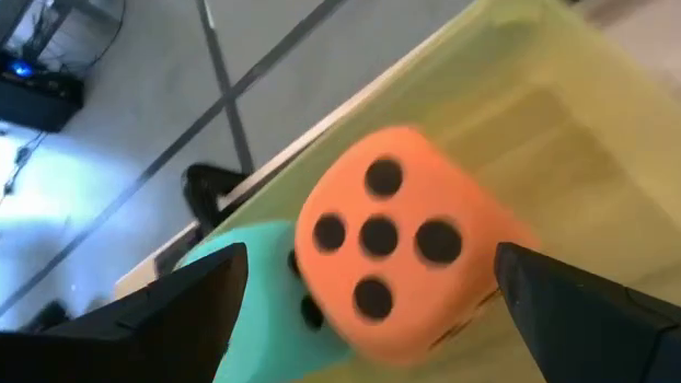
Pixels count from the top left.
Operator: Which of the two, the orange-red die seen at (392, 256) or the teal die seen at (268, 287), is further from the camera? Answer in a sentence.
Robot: The teal die is further away.
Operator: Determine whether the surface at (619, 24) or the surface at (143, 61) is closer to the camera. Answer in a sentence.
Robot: I'd say the surface at (619, 24).
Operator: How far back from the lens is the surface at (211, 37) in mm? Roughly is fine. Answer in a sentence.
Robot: The surface at (211, 37) sits about 1854 millimeters away.
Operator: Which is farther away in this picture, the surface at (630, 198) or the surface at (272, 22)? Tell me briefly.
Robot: Looks like the surface at (272, 22).
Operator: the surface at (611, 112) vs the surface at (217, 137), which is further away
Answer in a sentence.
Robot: The surface at (217, 137) is deeper.
